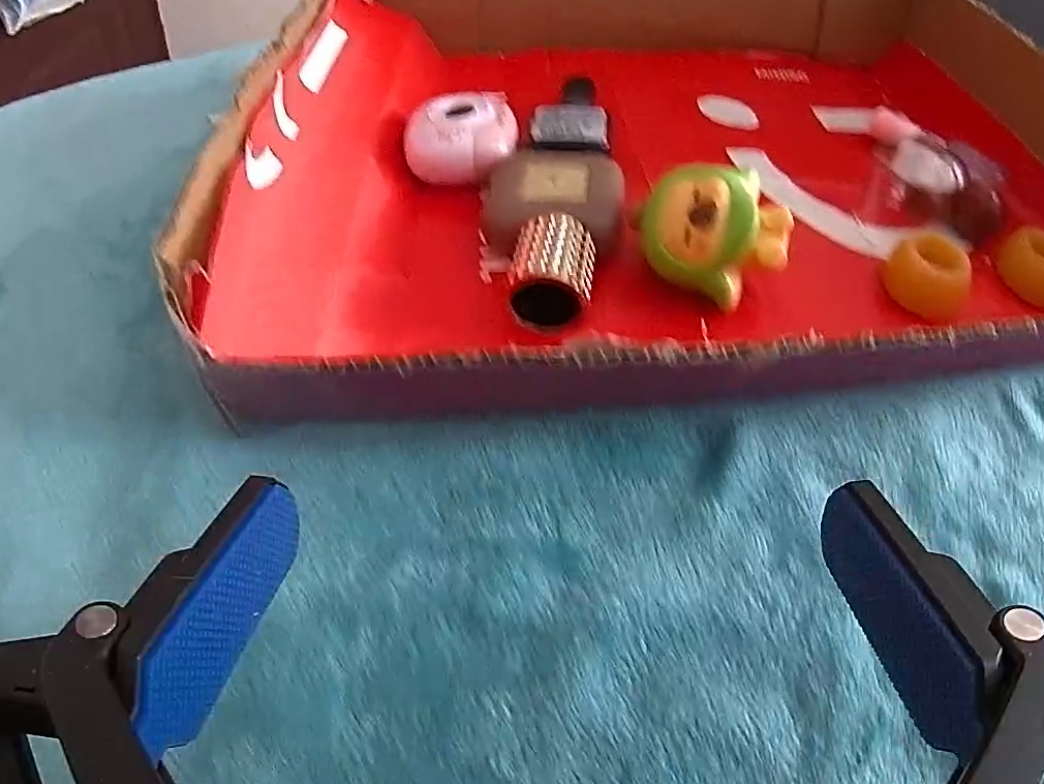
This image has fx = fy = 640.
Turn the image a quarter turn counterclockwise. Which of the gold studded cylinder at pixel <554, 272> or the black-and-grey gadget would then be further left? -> the black-and-grey gadget
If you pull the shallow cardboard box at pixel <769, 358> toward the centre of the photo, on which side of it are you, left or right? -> left
